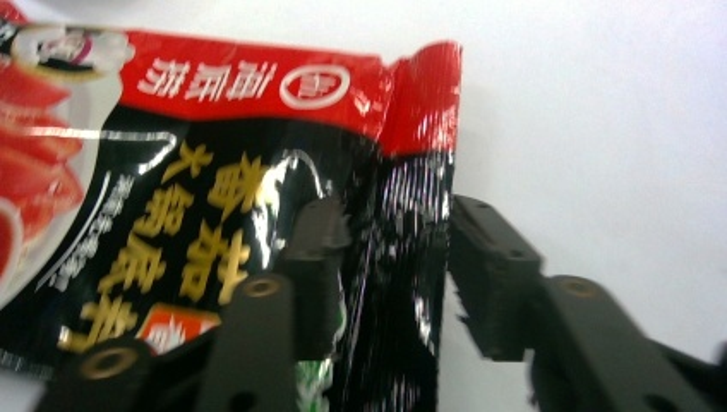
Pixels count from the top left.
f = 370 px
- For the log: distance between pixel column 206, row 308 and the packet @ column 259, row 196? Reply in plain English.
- The vector from pixel column 206, row 308 to the packet @ column 259, row 196 has a length of 33 mm.
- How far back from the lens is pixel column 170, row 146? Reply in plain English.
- Seen from the camera, pixel column 170, row 146 lies at a depth of 135 mm.
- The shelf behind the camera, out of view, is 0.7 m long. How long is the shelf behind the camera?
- 0.7 m
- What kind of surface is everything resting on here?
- A plain white surface
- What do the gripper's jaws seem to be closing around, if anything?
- The edge of a black and red food packet
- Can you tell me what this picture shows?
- A black and red food packet with Chinese writing lies on a white surface, with the dark jaws of a gripper in front of it.
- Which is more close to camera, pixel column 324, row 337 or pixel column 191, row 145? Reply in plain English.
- Of pixel column 324, row 337 and pixel column 191, row 145, nearest the camera position is pixel column 324, row 337.
